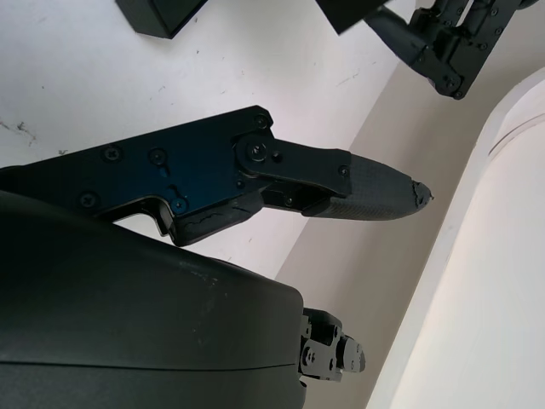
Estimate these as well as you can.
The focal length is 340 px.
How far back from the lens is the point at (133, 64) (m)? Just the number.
0.256
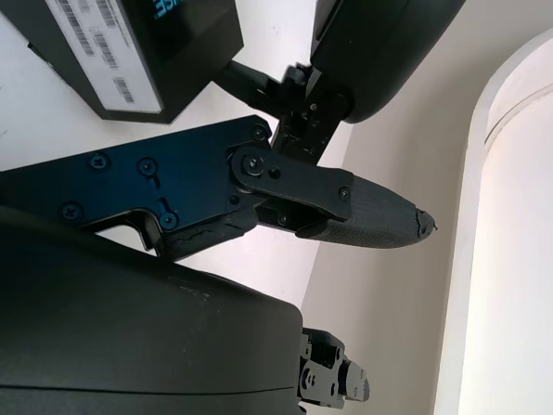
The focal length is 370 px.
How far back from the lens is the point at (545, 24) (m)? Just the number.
0.945
